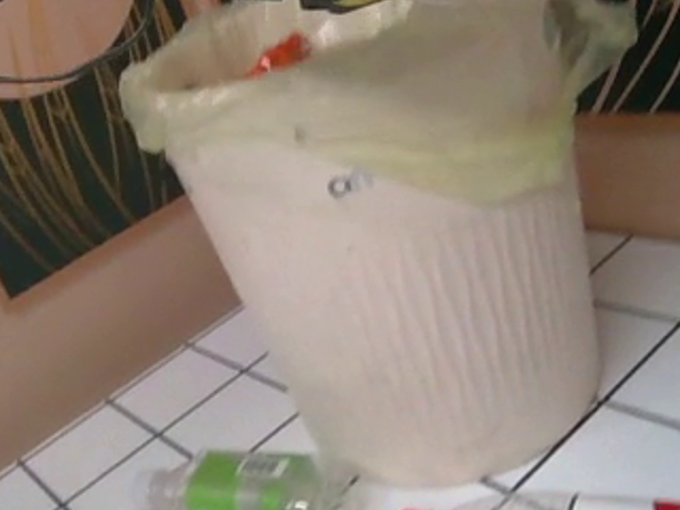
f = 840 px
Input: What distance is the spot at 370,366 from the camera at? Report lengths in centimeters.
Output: about 51.1 cm
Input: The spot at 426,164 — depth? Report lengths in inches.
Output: about 17.1 in
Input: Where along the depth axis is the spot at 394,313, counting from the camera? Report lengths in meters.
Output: about 0.486 m
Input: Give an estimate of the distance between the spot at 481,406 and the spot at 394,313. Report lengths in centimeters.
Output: about 9.2 cm
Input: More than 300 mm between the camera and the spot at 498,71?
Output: yes
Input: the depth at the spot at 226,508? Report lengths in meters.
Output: about 0.524 m
